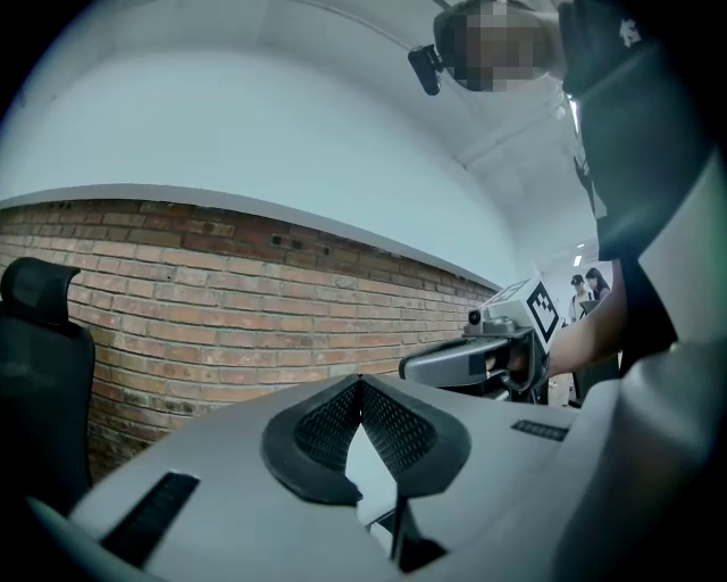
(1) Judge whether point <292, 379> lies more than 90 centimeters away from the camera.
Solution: No
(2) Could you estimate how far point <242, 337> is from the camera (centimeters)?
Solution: I'd say 46.6 centimeters.
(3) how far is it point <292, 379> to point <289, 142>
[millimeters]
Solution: Roughly 864 millimeters in a straight line.
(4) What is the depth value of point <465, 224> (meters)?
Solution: It's 1.134 meters away.
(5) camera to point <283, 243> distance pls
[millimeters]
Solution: The depth is 582 millimeters.
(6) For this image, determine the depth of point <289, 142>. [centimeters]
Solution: Point <289, 142> sits about 50.0 centimeters away.
